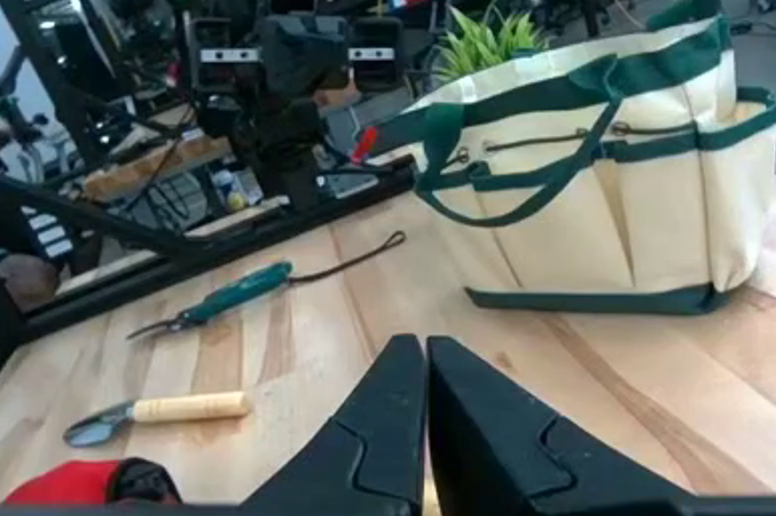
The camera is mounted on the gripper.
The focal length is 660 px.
Q1. Please state where the light wooden handle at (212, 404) is relative to the camera as three numbers (x, y, z) in meters, using axes x right, y down, z forward.
A1. (-0.109, 0.100, 0.445)

